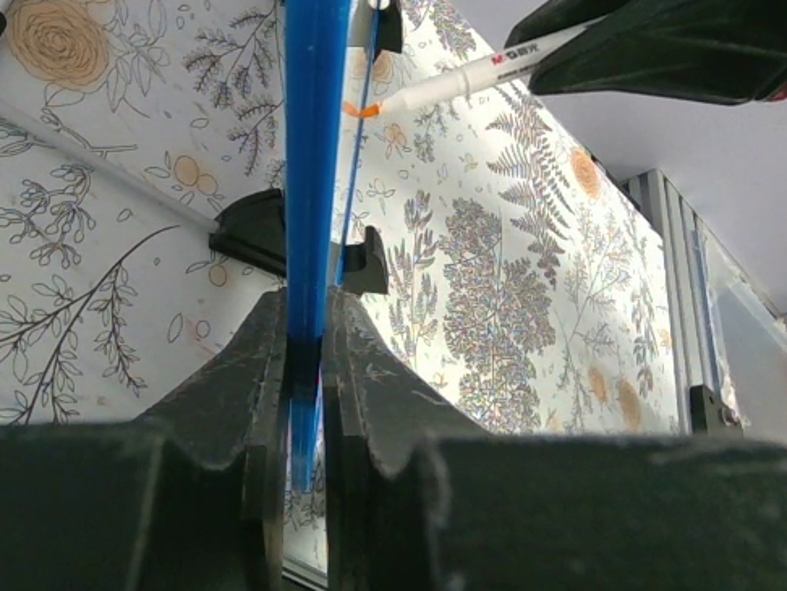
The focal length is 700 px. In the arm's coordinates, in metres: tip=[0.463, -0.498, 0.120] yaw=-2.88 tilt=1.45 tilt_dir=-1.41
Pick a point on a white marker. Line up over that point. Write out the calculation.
White marker: at (499, 68)
Going straight down, the gripper lands at: (106, 407)
Gap right in the image ≈ 0.059 m
Gap up in the image ≈ 0.094 m
Image right, in the arm's axes = (cos(yaw), sin(yaw)) = (cos(-2.88), sin(-2.88)) = (-0.966, -0.259)
Image up, in the arm's axes = (-sin(yaw), cos(yaw)) = (0.259, -0.966)
Move = gap right · image right + gap up · image up = 0.059 · (-0.966, -0.259) + 0.094 · (0.259, -0.966) = (-0.033, -0.106) m
Target = tip + move = (0.463, -0.498) + (-0.033, -0.106) = (0.430, -0.604) m
Length of the move = √((-0.033)² + (-0.106)²) = 0.111 m
Lined up before moving (within 0.02 m)? 0.111 ≥ 0.02, so no
